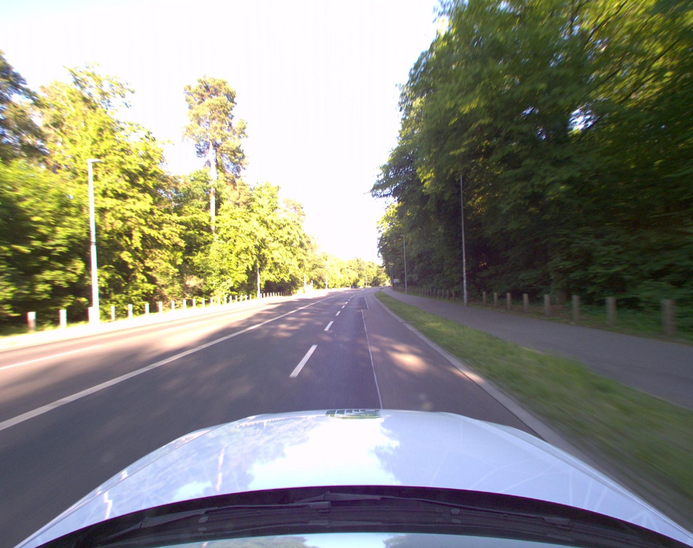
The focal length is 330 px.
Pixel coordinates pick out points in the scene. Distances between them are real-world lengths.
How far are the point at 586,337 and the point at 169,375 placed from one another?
9.55 metres

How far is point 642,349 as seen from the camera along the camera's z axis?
680cm

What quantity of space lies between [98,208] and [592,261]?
2642 cm

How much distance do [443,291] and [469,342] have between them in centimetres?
2177

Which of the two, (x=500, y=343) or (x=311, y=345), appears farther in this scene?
(x=311, y=345)

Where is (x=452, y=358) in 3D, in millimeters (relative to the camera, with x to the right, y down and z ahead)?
(2228, 1765, 6961)

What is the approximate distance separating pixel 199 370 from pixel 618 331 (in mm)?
10481

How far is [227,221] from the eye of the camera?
3818 centimetres

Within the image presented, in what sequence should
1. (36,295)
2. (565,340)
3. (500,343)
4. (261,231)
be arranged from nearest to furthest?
(500,343) < (565,340) < (36,295) < (261,231)

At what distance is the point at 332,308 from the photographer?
78.5ft

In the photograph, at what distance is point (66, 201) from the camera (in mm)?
17284

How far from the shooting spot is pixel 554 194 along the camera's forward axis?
13.4 metres

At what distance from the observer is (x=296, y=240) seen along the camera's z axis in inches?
2119

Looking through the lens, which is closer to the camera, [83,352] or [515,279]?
[83,352]

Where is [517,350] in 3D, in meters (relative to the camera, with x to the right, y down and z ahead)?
(3.66, 1.63, 7.08)

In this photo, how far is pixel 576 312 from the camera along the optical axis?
12.8 metres

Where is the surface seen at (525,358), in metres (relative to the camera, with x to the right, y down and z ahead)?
(3.48, 1.62, 6.42)

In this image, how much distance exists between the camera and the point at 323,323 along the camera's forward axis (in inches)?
563

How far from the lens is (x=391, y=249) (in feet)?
233

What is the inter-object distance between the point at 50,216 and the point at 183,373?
735 inches

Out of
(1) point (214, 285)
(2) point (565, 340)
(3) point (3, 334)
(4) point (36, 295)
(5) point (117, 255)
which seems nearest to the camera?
(2) point (565, 340)

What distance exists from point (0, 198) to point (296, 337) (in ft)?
48.5

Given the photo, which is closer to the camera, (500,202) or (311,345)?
(311,345)
